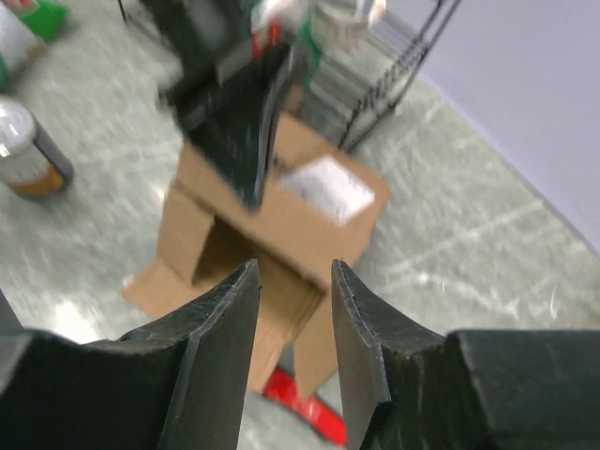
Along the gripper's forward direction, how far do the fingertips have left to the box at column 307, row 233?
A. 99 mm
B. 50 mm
A
